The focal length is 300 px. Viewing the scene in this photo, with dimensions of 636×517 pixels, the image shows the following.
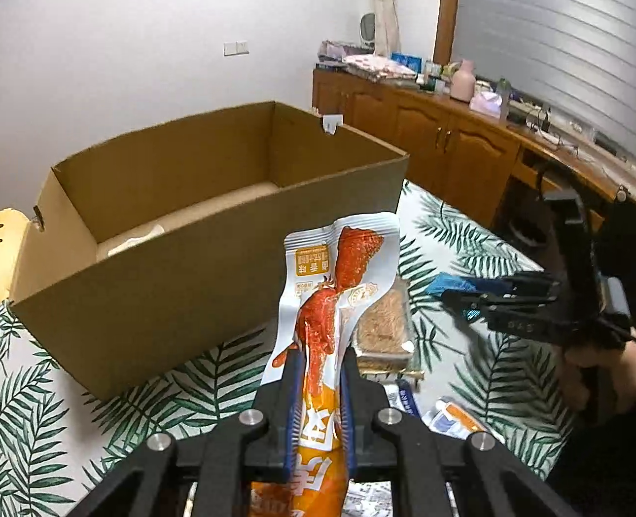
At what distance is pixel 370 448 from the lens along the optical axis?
0.067 meters

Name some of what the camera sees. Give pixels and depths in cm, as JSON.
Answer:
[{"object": "open cardboard box", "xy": [168, 278], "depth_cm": 16.2}, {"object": "long orange-and-white snack packet", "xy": [326, 308], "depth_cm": 12.7}, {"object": "blue packet", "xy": [444, 281], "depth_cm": 29.6}, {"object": "small orange-white packet", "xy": [454, 419], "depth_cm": 18.5}]

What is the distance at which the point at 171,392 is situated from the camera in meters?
0.196

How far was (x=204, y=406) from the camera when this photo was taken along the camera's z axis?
0.627 ft

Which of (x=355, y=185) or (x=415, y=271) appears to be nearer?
(x=355, y=185)

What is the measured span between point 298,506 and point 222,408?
0.135 m

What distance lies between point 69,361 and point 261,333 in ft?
0.513

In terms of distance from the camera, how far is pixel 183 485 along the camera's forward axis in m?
0.059

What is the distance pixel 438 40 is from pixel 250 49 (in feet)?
3.962

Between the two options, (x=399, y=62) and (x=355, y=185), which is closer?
(x=355, y=185)

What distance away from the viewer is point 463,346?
0.795 ft

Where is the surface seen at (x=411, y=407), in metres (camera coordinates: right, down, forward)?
(0.069, 0.108, 0.195)

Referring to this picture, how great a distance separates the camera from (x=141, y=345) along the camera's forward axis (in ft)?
0.578

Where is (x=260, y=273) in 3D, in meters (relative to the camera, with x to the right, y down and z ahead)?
(-0.041, 0.010, 0.212)

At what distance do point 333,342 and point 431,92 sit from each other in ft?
5.867

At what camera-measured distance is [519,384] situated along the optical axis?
0.687 ft

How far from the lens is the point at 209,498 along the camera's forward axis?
0.151ft

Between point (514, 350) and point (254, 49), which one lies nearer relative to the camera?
point (514, 350)
